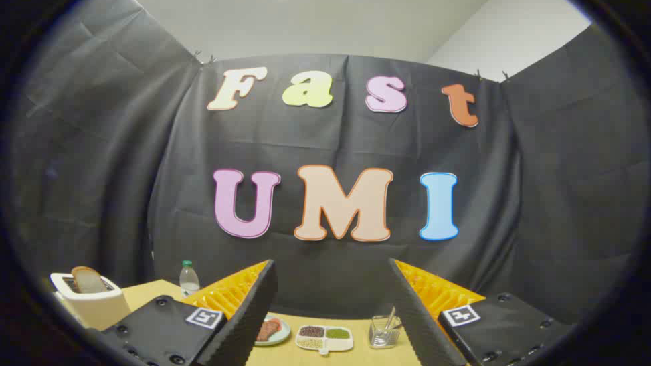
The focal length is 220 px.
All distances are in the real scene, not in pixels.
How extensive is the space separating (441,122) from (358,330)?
0.961m

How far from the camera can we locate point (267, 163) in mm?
838

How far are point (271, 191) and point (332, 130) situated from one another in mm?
360

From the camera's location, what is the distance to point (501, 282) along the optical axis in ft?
2.031

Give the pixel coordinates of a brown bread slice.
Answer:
(87, 280)

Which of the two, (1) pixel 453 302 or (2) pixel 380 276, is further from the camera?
(2) pixel 380 276

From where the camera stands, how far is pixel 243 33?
1561 mm

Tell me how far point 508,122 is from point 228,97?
1381 mm

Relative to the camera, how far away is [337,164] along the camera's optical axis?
808 millimetres

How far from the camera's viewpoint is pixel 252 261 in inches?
30.42

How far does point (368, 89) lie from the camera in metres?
0.857

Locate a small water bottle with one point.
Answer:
[189,277]

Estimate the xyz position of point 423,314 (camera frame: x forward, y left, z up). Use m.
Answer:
(0.070, -0.040, -0.065)

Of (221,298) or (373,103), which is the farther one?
(373,103)

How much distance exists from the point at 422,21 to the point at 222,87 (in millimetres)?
1863

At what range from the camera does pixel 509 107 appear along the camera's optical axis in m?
0.759

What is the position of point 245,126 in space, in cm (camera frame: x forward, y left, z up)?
(88.2, 35.2, 27.7)

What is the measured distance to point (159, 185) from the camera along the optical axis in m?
0.823

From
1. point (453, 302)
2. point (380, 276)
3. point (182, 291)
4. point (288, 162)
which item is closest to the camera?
point (453, 302)
